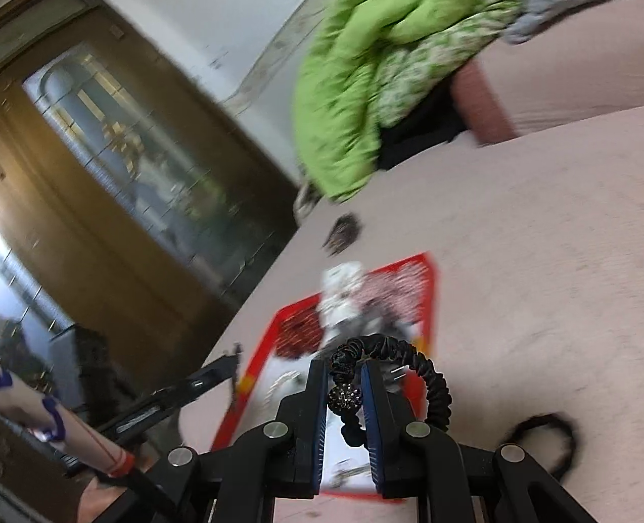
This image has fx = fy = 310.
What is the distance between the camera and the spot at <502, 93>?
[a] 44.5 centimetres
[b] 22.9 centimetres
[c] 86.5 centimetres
a
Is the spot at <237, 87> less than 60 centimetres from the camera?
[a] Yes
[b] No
b
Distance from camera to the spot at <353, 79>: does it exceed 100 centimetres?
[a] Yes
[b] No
b
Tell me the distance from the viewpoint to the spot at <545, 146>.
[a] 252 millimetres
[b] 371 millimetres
b
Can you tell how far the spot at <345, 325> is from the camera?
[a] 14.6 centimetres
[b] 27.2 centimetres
b
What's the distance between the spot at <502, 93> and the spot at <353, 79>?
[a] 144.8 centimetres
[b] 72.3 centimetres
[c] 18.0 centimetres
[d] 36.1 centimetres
d
